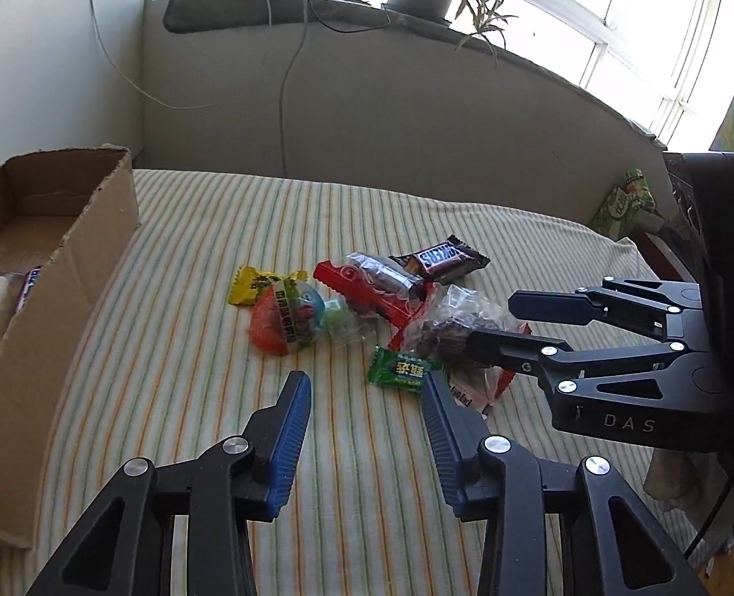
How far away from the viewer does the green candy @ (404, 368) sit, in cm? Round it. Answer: Around 19 centimetres.
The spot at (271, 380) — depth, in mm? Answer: Around 171 millimetres.
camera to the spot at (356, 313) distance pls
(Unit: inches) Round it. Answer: Around 8 inches.
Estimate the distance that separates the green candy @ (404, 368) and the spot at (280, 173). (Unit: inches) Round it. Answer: Around 22 inches.
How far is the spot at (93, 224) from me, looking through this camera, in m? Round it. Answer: Around 0.15 metres.
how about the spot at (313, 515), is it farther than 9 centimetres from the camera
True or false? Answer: True.
